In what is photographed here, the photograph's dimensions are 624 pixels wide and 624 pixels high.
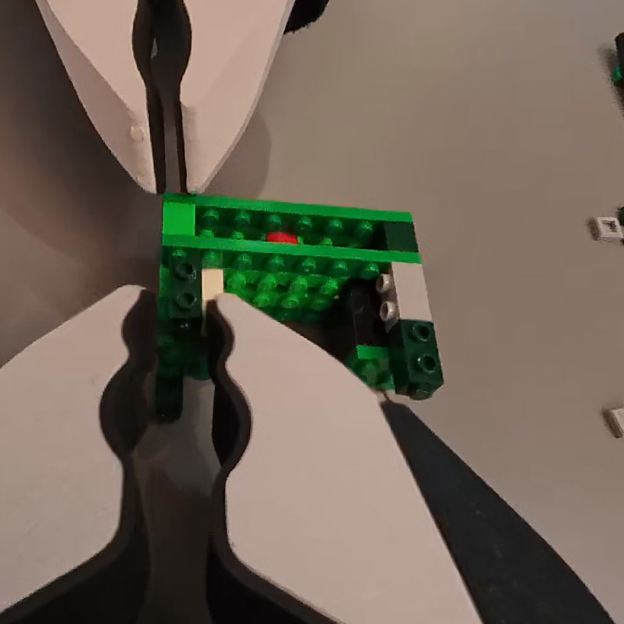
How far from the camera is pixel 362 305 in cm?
16.0

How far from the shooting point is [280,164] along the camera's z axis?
20.9cm

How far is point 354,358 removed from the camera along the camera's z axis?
15.3 centimetres

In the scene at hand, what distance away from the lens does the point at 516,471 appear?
0.18 metres

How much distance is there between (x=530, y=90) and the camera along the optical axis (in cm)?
26.0
